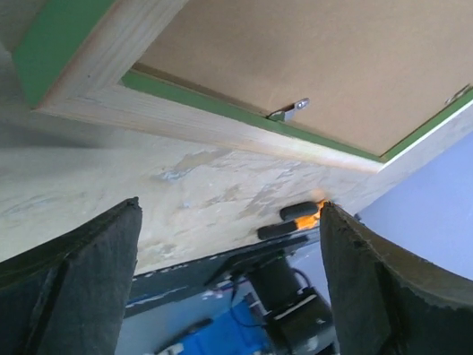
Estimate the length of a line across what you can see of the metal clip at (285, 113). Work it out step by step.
True size ≈ 2.0 cm
Endpoints: (272, 120), (308, 103)
Apparent size = √((308 − 272)² + (120 − 103)²) = 40 px
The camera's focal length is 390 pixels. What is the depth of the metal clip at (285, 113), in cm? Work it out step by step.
Distance = focal length × true size ÷ apparent size = 390 × 2.0 ÷ 40 = 19.5 cm
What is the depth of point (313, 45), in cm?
15.0
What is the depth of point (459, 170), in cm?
67.4
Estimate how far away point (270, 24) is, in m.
0.13
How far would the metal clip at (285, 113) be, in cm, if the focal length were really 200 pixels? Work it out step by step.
Distance = focal length × true size ÷ apparent size = 200 × 2.0 ÷ 40 = 10.0 cm
